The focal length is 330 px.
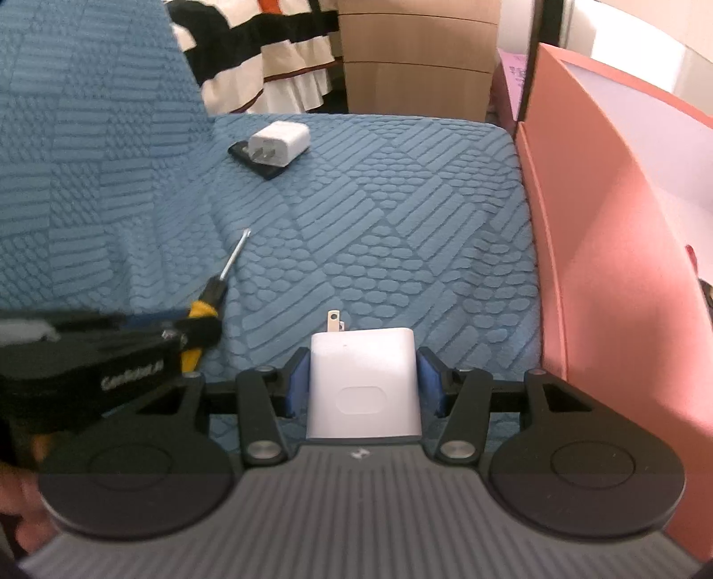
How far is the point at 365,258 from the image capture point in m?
0.231

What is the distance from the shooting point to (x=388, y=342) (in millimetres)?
137

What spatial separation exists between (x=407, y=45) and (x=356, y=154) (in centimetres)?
62.7

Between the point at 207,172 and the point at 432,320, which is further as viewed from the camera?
the point at 207,172

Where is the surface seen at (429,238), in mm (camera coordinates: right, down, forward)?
(47, -28, 237)

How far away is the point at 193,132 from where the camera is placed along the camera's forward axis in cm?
34.5

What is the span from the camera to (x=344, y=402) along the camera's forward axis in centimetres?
12.5

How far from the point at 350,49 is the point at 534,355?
33.96 inches

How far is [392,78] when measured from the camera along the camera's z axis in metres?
0.787

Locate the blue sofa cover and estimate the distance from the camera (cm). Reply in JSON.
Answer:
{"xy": [379, 231], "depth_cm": 24.5}

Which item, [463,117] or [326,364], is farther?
[463,117]

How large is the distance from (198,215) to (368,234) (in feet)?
0.529

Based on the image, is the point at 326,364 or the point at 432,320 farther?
the point at 432,320

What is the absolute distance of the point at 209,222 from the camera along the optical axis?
269 millimetres

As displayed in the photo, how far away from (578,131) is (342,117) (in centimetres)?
26.3

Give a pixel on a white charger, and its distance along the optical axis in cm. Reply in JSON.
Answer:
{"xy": [364, 383], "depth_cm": 12.9}

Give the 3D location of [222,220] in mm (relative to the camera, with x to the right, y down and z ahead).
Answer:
(-123, -50, 267)

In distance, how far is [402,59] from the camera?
2.390 feet

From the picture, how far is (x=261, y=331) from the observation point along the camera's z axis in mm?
206
